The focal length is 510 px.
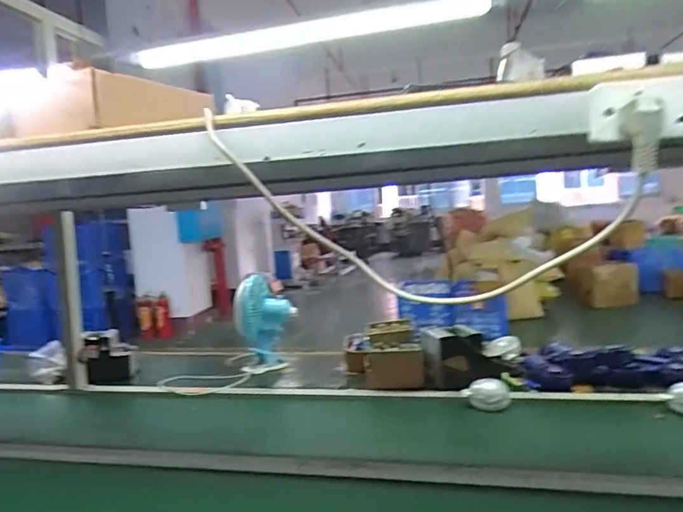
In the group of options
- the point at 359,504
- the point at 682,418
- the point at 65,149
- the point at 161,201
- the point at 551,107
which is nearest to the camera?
the point at 551,107

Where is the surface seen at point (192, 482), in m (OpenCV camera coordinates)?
(-0.293, 0.444, 0.988)

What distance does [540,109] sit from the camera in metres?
0.491

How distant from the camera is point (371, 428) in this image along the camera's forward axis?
3.727 ft

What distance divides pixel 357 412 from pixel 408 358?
231 mm

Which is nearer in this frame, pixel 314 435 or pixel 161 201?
pixel 314 435

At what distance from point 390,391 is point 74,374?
0.909 metres

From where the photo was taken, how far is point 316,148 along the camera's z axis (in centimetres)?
54.1

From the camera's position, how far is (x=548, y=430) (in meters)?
1.081

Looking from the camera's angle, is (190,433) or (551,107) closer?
(551,107)

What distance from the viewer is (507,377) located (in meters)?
1.317

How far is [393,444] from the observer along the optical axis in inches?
42.62

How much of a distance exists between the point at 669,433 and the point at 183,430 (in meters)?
1.054

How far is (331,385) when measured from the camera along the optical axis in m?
1.392

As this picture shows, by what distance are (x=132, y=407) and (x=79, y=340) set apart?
278 mm

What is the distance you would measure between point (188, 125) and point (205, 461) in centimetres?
70.7

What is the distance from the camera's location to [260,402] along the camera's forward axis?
1325mm

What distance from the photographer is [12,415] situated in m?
1.353

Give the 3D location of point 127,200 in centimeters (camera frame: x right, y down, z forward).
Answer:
(-53.8, -14.0, 125.9)

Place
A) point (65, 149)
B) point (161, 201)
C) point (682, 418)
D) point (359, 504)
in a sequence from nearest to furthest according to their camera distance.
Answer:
1. point (65, 149)
2. point (359, 504)
3. point (682, 418)
4. point (161, 201)

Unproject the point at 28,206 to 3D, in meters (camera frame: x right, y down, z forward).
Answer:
(-0.815, -0.130, 1.299)

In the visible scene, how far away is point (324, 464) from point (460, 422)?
0.353m

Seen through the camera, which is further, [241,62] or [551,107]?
[241,62]
